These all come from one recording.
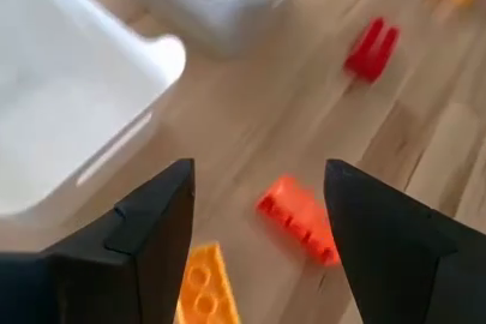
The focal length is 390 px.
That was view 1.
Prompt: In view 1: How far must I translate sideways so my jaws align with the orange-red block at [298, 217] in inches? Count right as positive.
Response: +1.3

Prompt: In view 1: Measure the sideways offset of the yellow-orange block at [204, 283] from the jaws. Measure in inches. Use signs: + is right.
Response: -1.0

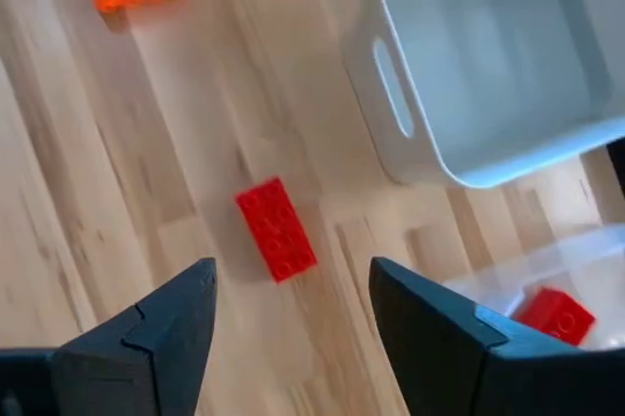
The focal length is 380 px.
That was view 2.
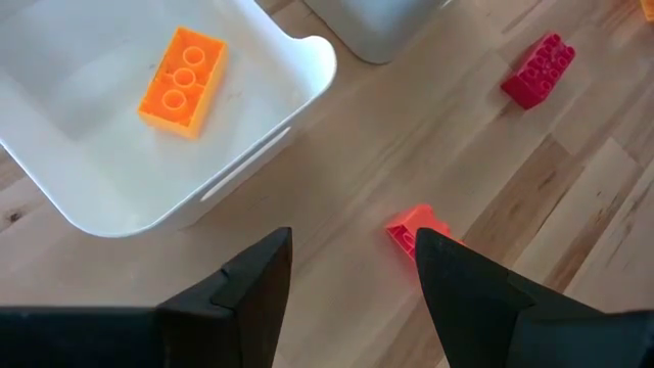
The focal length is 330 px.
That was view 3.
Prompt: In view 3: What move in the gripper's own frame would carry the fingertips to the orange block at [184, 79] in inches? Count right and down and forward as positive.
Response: -4.0, -1.9, +4.8

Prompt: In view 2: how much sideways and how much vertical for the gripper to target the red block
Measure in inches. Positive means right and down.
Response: +7.6, +4.1

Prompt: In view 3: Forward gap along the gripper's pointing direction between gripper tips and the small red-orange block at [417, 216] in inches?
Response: 3.7

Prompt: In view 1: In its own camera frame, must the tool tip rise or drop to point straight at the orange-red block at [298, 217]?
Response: down

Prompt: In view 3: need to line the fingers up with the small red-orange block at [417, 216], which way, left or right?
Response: right

